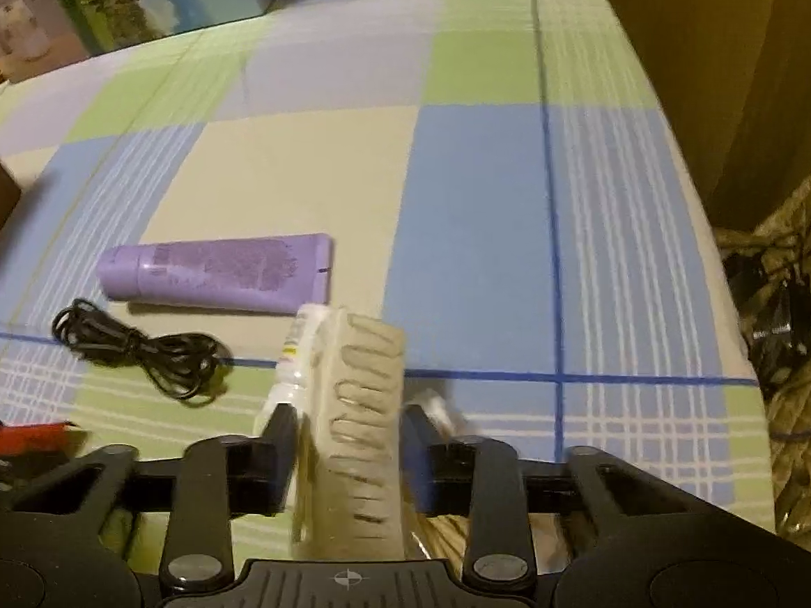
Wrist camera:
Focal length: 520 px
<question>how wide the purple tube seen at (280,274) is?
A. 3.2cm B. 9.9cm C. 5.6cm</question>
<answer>A</answer>
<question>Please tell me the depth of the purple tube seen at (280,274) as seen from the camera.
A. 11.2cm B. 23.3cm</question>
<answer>B</answer>
